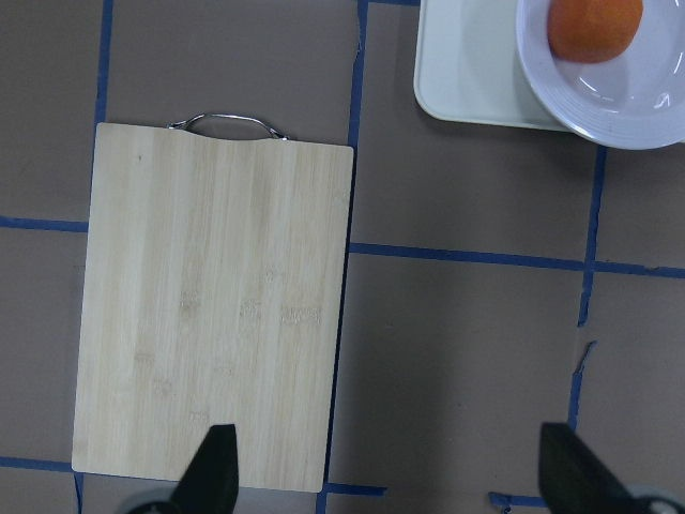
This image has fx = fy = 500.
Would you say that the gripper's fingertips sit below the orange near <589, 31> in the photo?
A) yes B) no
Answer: A
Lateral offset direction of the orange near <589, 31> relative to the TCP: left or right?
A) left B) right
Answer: B
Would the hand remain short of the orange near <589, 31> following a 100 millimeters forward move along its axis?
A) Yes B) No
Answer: A
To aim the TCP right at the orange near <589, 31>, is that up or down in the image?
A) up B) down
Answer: A
